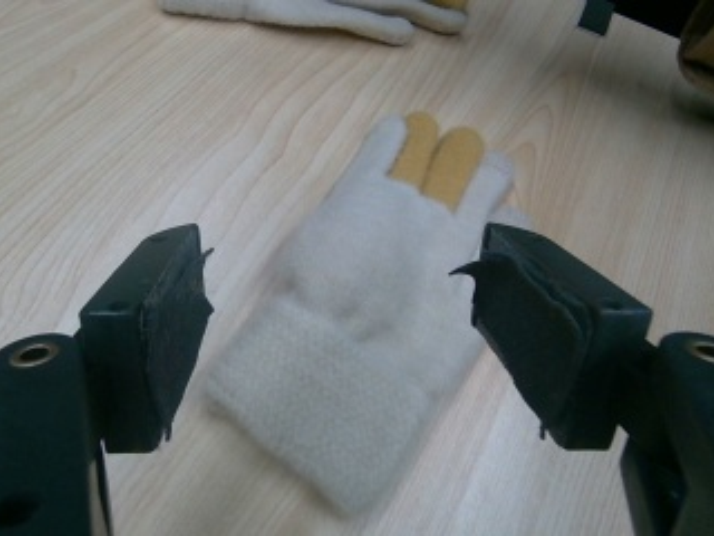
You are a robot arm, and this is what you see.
Width across the glove seen at 355,349, please. Roughly is fine. Answer: 9 cm
How far off is the glove seen at 355,349 from whoever took this picture? Roughly is fine. Answer: 18 cm
